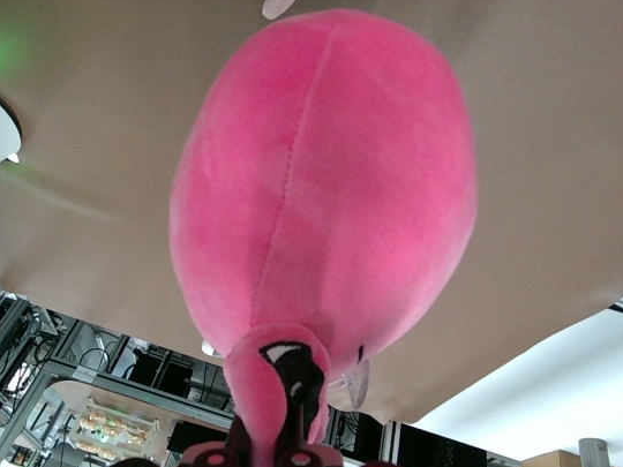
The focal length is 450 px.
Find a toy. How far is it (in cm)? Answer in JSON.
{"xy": [324, 190], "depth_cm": 16.0}
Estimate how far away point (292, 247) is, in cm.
15.6
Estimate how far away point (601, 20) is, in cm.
39.9
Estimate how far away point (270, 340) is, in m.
0.138
